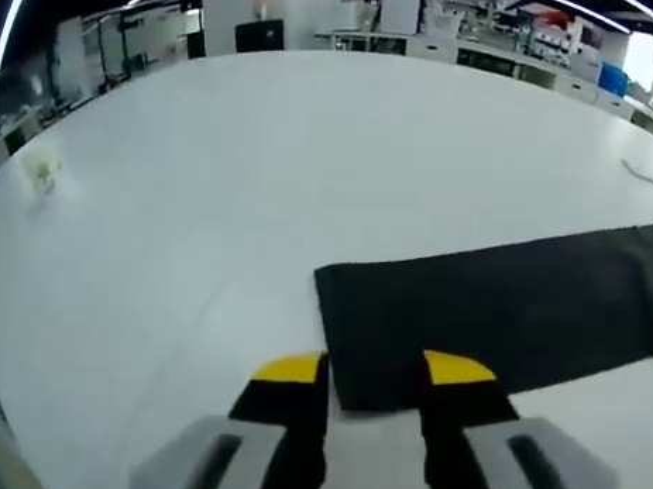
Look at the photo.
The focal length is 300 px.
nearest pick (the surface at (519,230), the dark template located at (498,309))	The dark template located at (498,309)
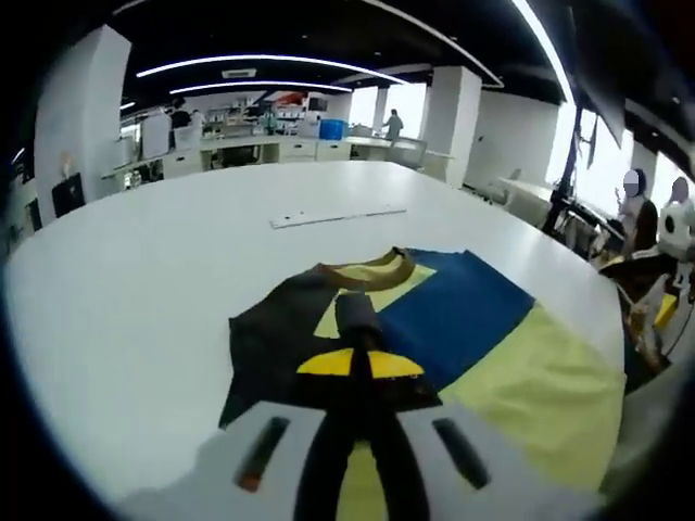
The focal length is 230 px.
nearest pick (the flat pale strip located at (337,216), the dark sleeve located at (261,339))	The dark sleeve
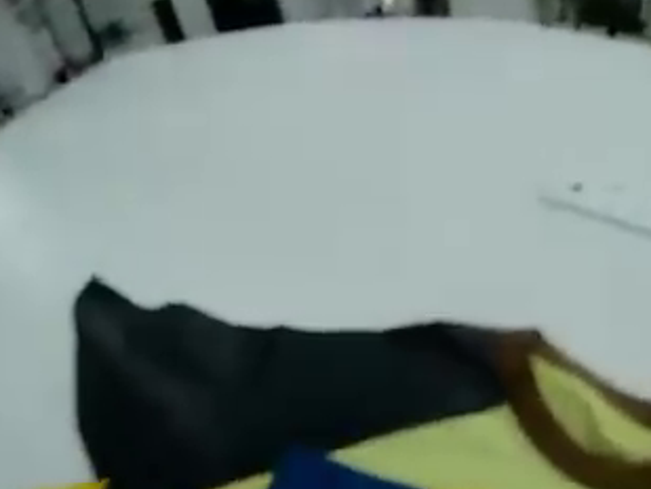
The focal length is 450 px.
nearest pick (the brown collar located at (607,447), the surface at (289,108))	The brown collar located at (607,447)
